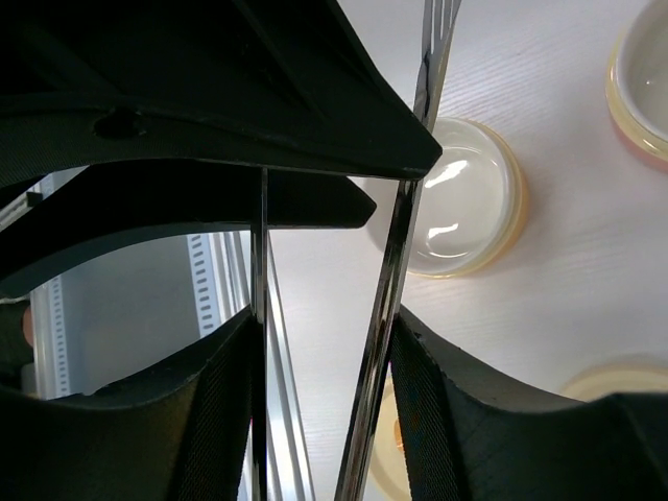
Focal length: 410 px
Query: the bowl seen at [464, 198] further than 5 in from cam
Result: Yes
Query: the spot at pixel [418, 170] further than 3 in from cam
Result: Yes
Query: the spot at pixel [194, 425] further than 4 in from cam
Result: No
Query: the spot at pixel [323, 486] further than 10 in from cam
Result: Yes
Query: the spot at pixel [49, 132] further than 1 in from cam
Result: Yes
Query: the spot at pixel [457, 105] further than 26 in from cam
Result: No
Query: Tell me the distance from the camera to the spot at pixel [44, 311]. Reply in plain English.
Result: From the look of it, the spot at pixel [44, 311] is 28.2 in from the camera.
